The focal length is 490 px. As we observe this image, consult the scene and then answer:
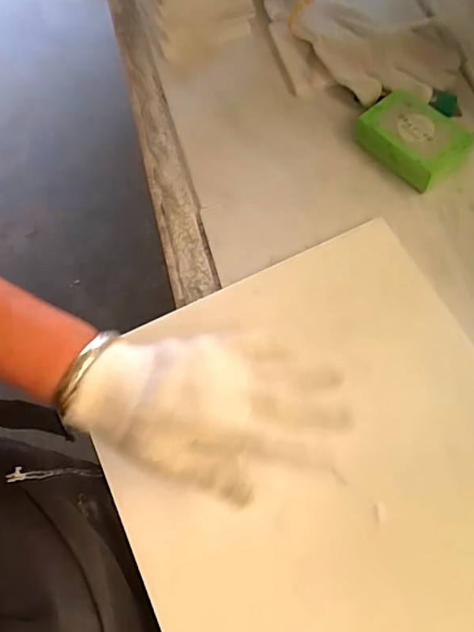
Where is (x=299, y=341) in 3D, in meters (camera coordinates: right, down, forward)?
(0.044, 0.018, 0.344)

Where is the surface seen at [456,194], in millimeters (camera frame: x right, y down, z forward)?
(208, -115, 462)

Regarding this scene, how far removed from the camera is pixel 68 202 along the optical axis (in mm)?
1485

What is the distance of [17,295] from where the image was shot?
0.316m

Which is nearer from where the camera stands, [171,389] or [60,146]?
[171,389]

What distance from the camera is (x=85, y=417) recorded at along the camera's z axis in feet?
0.982

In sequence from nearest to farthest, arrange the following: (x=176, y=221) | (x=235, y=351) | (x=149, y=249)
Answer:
(x=235, y=351) < (x=176, y=221) < (x=149, y=249)

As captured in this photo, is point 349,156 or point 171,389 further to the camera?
point 349,156

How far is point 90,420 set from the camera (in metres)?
0.300

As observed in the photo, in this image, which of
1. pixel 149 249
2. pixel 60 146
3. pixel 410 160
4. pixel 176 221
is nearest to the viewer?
pixel 410 160

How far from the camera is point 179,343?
0.329m

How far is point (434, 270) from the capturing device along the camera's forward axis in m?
0.433

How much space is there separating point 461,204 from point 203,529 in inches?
14.42

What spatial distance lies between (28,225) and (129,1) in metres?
0.998

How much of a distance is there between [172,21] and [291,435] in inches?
18.81

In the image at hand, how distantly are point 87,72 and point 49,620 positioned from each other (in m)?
1.930

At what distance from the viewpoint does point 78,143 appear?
5.325 feet

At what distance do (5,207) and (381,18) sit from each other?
1.315 meters

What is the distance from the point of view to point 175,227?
488 millimetres

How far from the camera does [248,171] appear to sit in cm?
50.2

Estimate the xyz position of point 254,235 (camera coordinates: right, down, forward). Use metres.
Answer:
(0.016, -0.075, 0.461)

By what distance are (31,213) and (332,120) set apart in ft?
4.021
